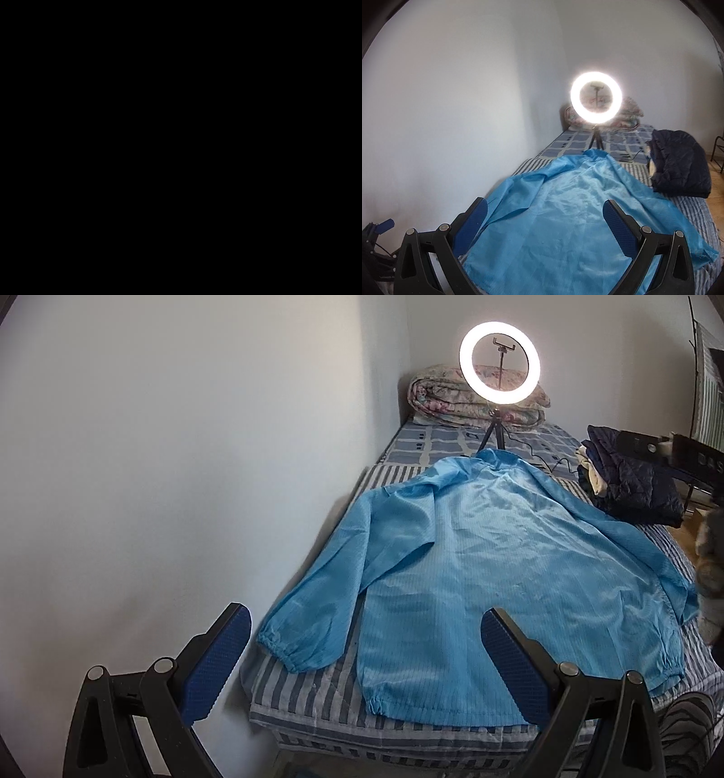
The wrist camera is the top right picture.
Tell me how far into the scene pixel (468, 200) sits, measured from the camera.
=> Around 20.2 inches.
If I'm looking through this camera, how far away is pixel (513, 192)?
=> Around 22.4 inches.
the depth at pixel (528, 103)?
=> Around 32.9 inches.
What distance separates pixel (542, 240) from the camera?
=> Around 13.3 inches.
